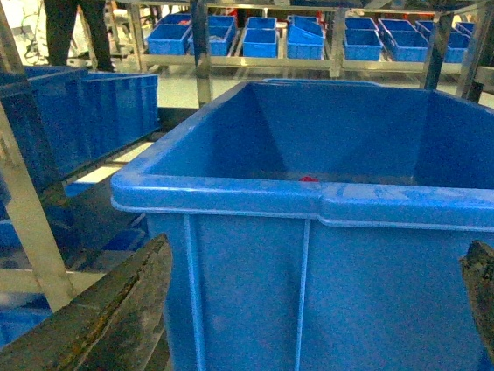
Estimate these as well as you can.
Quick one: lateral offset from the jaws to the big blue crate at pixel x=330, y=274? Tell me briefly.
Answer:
Something like 1.7 centimeters to the right.
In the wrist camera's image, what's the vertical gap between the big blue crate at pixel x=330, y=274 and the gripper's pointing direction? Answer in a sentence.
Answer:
It's 8.7 centimeters down.
